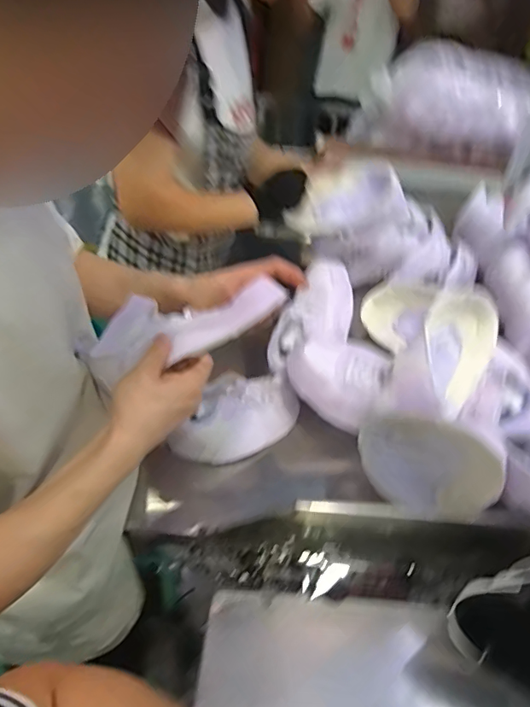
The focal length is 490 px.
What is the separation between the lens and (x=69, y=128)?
1.187 ft

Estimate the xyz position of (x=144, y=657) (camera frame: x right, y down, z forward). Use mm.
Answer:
(-196, 498, 750)

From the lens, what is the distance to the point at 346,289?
855 millimetres

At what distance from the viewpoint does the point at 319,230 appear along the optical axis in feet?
3.115

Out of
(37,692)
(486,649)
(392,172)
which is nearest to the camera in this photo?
(37,692)

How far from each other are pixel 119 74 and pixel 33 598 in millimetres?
488

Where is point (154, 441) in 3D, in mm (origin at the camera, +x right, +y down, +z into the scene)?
(-94, 78, 418)

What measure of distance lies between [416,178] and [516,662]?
140.3 centimetres

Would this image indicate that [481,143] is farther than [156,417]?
Yes

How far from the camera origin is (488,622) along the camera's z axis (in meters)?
0.464

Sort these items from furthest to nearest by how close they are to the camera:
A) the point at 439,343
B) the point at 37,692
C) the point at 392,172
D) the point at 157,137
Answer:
the point at 392,172
the point at 157,137
the point at 439,343
the point at 37,692

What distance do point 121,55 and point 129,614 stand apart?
1.899ft

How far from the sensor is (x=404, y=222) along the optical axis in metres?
1.067

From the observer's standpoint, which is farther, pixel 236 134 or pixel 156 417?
pixel 236 134

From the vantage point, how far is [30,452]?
0.428 meters

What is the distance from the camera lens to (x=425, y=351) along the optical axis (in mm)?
629

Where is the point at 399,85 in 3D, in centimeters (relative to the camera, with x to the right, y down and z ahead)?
(39.8, -76.0, 151.7)

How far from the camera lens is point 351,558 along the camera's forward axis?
0.559m

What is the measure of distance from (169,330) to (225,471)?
260mm

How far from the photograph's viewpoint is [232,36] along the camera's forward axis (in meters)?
0.927

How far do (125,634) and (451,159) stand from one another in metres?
1.541

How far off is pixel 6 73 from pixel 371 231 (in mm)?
833

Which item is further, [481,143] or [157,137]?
[481,143]
